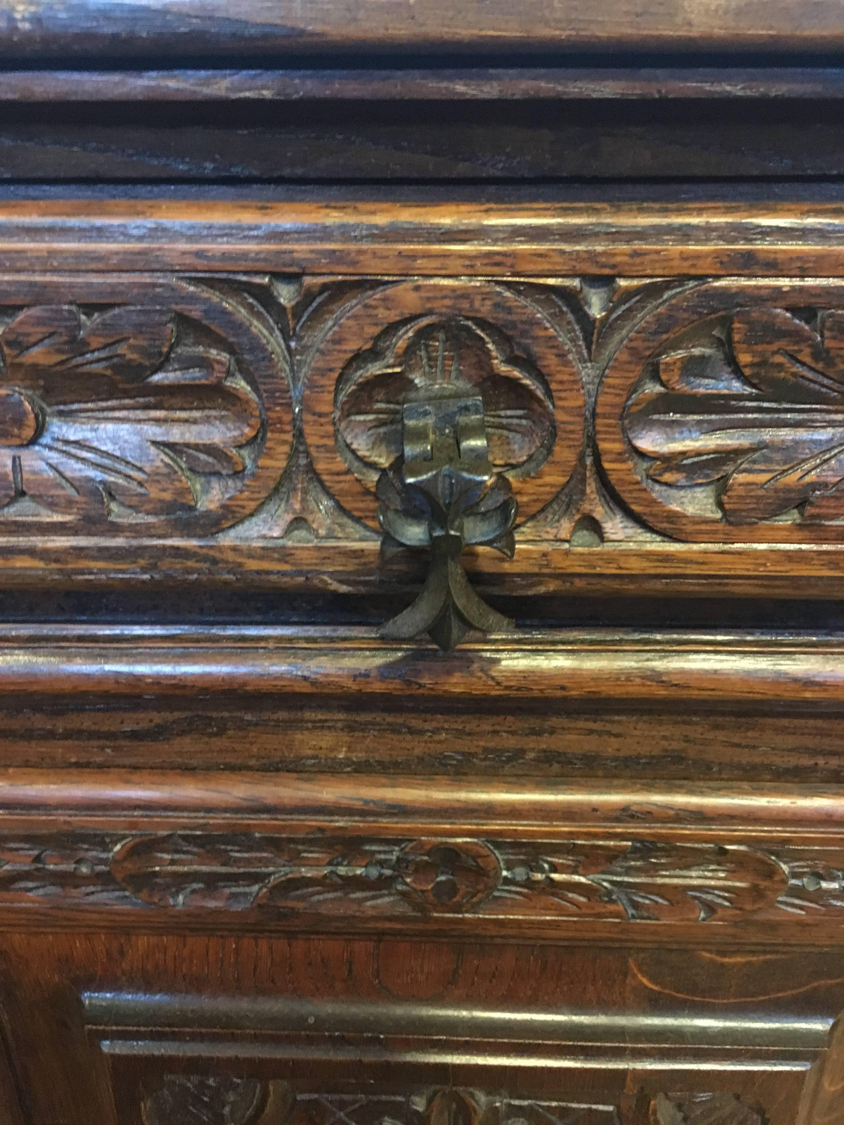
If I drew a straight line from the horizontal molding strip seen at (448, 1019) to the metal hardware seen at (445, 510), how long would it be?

193 millimeters

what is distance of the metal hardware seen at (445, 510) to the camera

278 millimeters

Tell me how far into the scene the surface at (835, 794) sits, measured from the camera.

338 millimeters

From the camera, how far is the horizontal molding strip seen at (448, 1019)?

386 millimeters

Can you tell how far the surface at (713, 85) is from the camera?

264 millimeters

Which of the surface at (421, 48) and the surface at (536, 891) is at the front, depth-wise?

the surface at (421, 48)

